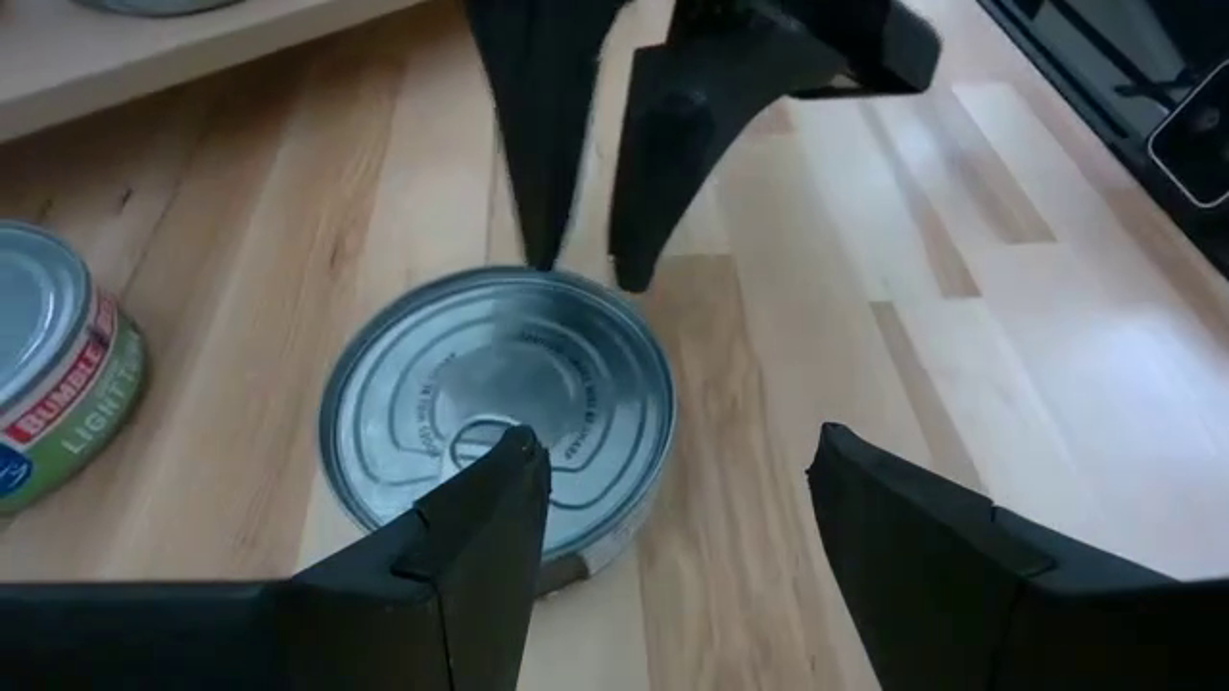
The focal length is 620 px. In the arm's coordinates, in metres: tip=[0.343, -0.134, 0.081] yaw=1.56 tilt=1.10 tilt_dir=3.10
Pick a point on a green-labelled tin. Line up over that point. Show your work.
Green-labelled tin: at (70, 338)
Where the gripper would land: (644, 601)
Gap right in the image ≈ -0.154 m
Gap up in the image ≈ 0.050 m
Image right, in the arm's axes = (cos(yaw), sin(yaw)) = (cos(1.56), sin(1.56)) = (0.011, 1.000)
Image up, in the arm's axes = (-sin(yaw), cos(yaw)) = (-1.000, 0.011)
Move = gap right × image right + gap up × image up = -0.154 × (0.011, 1.000) + 0.050 × (-1.000, 0.011) = (-0.052, -0.153) m
Goal = tip + move = (0.343, -0.134) + (-0.052, -0.153) = (0.291, -0.287) m
Distance to move = √((-0.052)² + (-0.153)²) = 0.162 m
Lined up already (within 0.02 m)? 0.162 ≥ 0.02, so no
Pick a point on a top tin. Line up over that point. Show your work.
Top tin: at (45, 275)
Where the gripper would land: (644, 601)
Gap right in the image ≈ -0.170 m
Gap up in the image ≈ 0.070 m
Image right, in the arm's axes = (cos(yaw), sin(yaw)) = (cos(1.56), sin(1.56)) = (0.011, 1.000)
Image up, in the arm's axes = (-sin(yaw), cos(yaw)) = (-1.000, 0.011)
Move = gap right × image right + gap up × image up = -0.170 × (0.011, 1.000) + 0.070 × (-1.000, 0.011) = (-0.072, -0.169) m
Goal = tip + move = (0.343, -0.134) + (-0.072, -0.169) = (0.271, -0.303) m
Distance to move = √((-0.072)² + (-0.169)²) = 0.184 m
Lined up already (within 0.02 m)? 0.184 ≥ 0.02, so no
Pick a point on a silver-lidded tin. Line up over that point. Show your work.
Silver-lidded tin: at (509, 346)
Where the gripper would land: (644, 601)
Gap right in the image ≈ -0.038 m
Gap up in the image ≈ 0.048 m
Image right, in the arm's axes = (cos(yaw), sin(yaw)) = (cos(1.56), sin(1.56)) = (0.011, 1.000)
Image up, in the arm's axes = (-sin(yaw), cos(yaw)) = (-1.000, 0.011)
Move = gap right × image right + gap up × image up = -0.038 × (0.011, 1.000) + 0.048 × (-1.000, 0.011) = (-0.048, -0.037) m
Goal = tip + move = (0.343, -0.134) + (-0.048, -0.037) = (0.295, -0.171) m
Distance to move = √((-0.048)² + (-0.037)²) = 0.061 m
Lined up already (within 0.02 m)? 0.061 ≥ 0.02, so no
